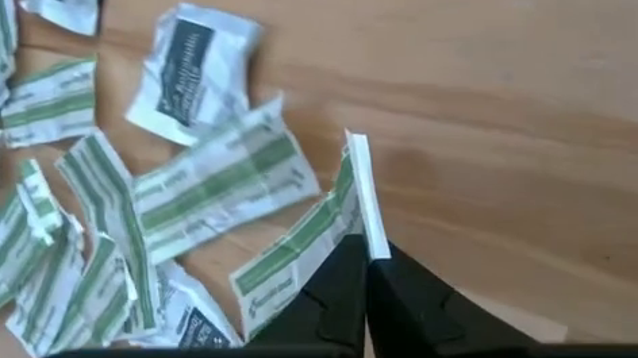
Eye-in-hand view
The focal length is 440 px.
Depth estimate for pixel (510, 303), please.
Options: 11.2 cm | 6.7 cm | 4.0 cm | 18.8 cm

11.2 cm

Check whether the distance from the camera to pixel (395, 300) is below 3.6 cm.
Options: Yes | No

No

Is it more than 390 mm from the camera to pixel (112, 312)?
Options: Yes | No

No

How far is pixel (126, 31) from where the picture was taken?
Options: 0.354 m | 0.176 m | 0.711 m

0.176 m

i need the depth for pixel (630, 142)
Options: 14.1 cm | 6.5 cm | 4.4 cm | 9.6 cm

9.6 cm

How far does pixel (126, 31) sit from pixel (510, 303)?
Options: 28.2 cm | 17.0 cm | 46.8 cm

17.0 cm

